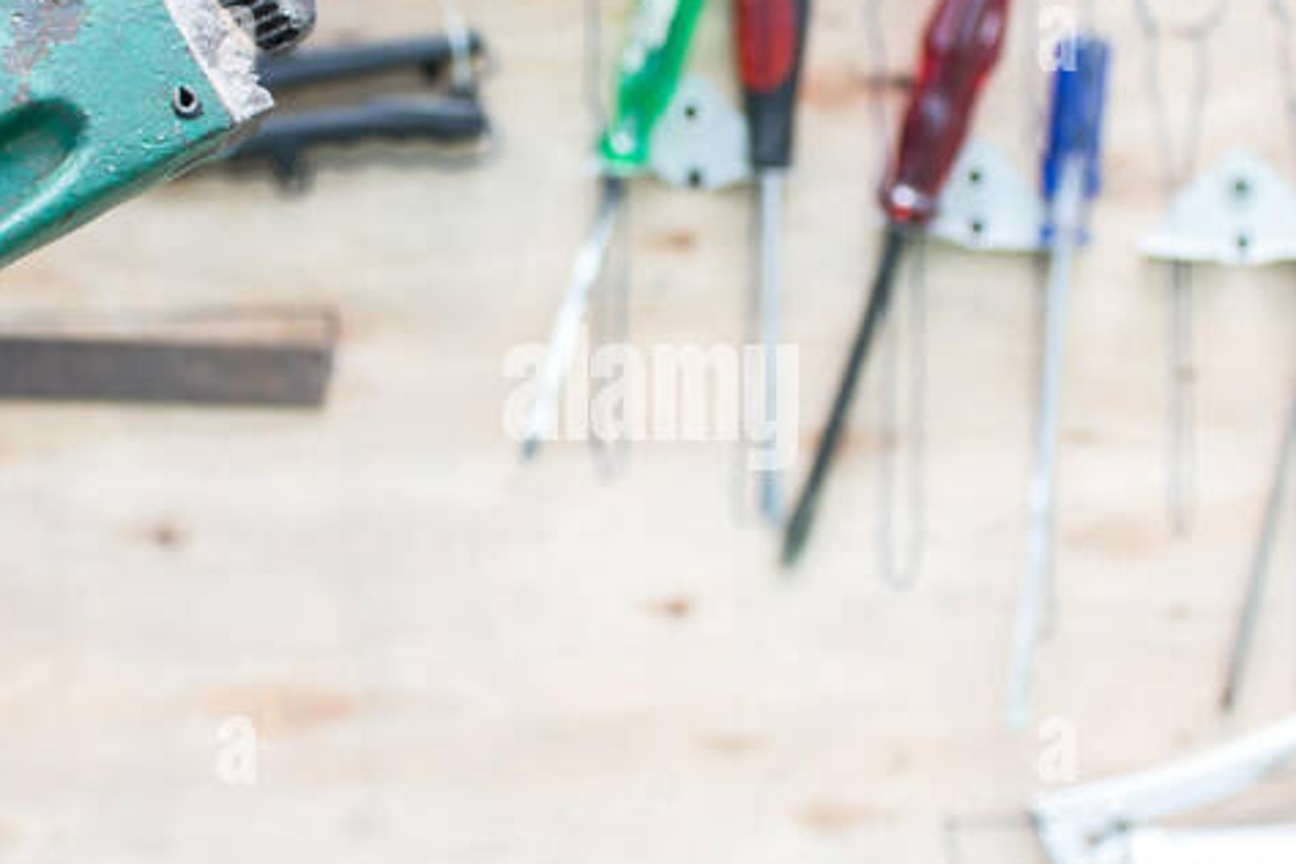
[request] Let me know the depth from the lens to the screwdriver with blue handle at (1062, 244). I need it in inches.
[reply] 34.5 in
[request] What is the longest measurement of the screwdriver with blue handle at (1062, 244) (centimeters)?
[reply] 25.8 cm
